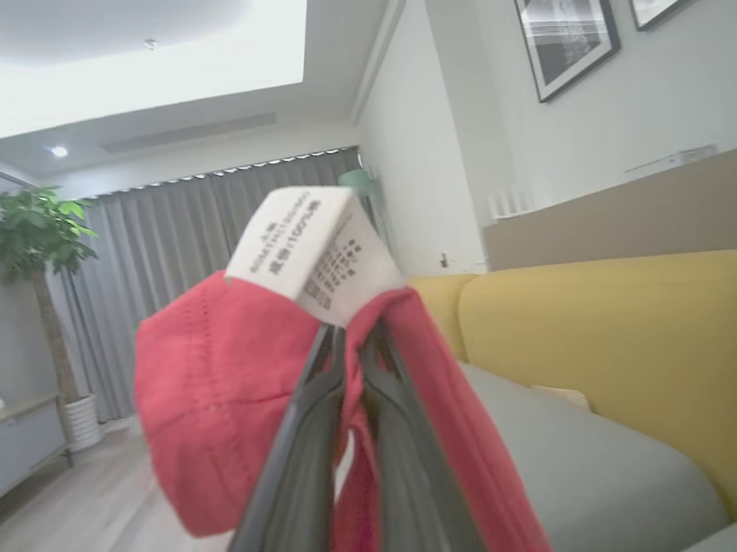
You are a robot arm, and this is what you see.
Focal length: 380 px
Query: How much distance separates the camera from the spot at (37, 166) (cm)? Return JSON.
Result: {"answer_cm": 327.4}
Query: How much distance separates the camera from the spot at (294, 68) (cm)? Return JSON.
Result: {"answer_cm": 287.1}
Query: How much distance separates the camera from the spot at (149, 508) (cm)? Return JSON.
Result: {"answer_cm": 156.9}
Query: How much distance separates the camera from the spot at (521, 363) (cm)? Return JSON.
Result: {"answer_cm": 129.0}
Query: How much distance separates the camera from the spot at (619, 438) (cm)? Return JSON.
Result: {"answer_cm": 77.0}
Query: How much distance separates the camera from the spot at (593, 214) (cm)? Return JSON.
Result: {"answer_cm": 128.2}
